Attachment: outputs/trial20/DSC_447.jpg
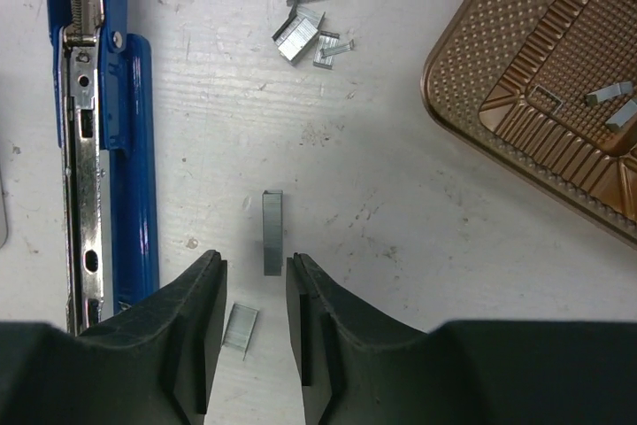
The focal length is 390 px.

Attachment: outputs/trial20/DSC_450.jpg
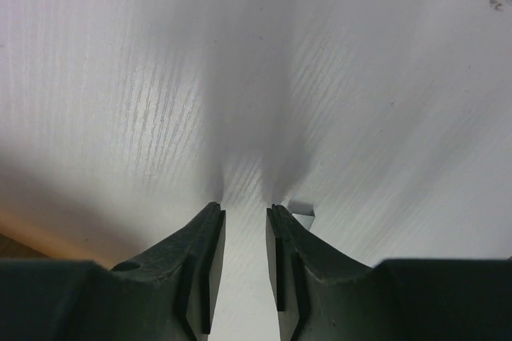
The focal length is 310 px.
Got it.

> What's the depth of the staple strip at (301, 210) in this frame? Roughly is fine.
16 cm
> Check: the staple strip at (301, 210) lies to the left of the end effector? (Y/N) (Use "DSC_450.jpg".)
N
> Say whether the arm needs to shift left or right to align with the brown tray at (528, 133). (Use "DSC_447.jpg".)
right
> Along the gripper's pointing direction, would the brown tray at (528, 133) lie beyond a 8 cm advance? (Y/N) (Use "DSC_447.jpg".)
N
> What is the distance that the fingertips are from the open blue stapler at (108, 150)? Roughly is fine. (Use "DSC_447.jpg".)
7 cm
